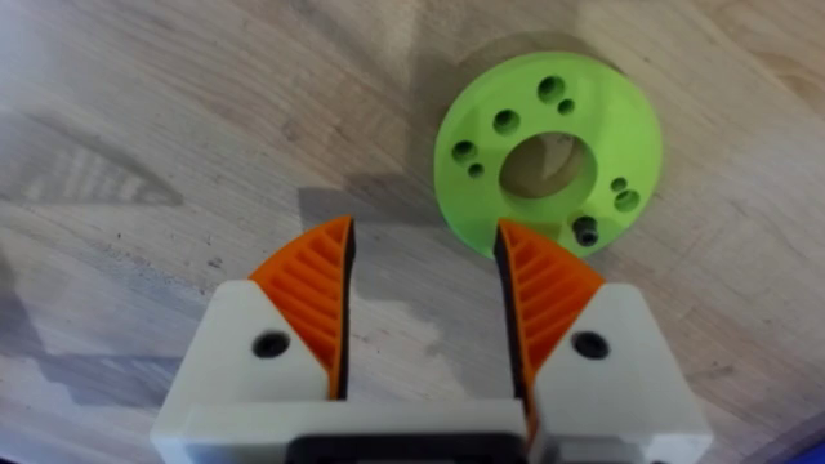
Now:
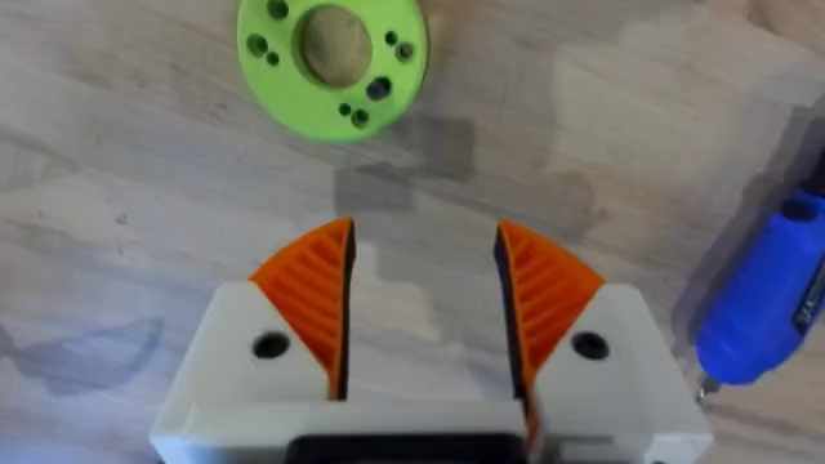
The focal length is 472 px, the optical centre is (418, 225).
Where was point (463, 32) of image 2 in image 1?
[680, 180]
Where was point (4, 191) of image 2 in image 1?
[81, 203]
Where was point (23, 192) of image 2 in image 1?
[105, 210]
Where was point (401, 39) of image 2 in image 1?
[629, 186]
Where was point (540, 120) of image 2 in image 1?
[712, 279]
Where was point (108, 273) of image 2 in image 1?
[180, 309]
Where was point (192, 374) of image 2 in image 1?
on the gripper
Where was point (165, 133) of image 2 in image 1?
[300, 193]
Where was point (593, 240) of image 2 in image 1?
[703, 389]
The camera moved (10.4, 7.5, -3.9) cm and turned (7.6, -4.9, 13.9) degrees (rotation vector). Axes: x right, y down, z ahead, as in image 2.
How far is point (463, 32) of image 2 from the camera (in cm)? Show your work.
Same point in image 1: (680, 180)
Lens distortion: small
With the camera's turn undone = (680, 180) rotated by (-7.6, 4.9, -13.9) degrees = (719, 172)
Parallax in x = 719 − 463 = 256 px
Pixels from centre = 719 − 418 = 301 px
Depth = (focal length × move right − pixels from centre × move ahead) ÷ parallax = (472 × 10.4 − 301 × (-3.9)) ÷ 256 = (4908.8 − (-1173.9)) ÷ 256 = 6082.7 ÷ 256 = 23.8 cm
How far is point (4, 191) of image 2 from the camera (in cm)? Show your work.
Same point in image 1: (81, 203)
Lens distortion: small
With the camera's turn undone = (81, 203) rotated by (-7.6, 4.9, -13.9) degrees = (146, 338)
Parallax in y = 338 − 191 = 147 px
Pixels from centre = 338 − 225 = 113 px
Depth = (focal length × move down − pixels from centre × move ahead) ÷ parallax = (472 × 7.5 − 113 × (-3.9)) ÷ 147 = (3540 − (-440.7)) ÷ 147 = 3980.7 ÷ 147 = 27.1 cm
